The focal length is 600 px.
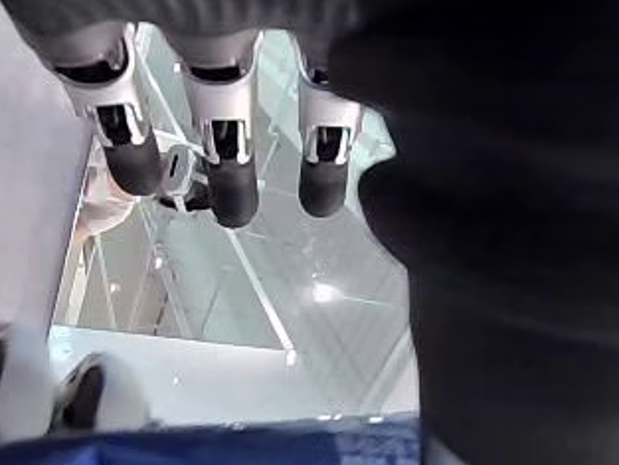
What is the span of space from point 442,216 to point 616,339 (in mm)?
18

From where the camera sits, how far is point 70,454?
99mm

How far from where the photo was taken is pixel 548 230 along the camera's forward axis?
51 millimetres

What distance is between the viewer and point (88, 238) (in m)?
0.69

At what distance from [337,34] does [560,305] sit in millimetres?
39

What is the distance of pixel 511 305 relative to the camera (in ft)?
0.17

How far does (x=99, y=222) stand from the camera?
679 millimetres

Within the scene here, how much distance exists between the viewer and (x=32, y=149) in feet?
2.04

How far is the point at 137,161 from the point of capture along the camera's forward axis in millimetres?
175

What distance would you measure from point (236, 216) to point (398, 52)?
16.0 cm

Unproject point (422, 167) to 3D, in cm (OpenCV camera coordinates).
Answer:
(1.1, -0.6, 5.8)

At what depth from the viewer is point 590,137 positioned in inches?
1.76

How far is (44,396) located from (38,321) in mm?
681

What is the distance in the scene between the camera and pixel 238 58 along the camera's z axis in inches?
6.27

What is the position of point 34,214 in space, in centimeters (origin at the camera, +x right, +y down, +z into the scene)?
(-30.2, -1.8, 65.7)

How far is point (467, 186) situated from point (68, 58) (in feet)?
0.32

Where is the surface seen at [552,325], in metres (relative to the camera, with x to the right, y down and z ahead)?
(0.021, 0.008, 0.051)

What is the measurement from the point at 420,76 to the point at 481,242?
15 millimetres
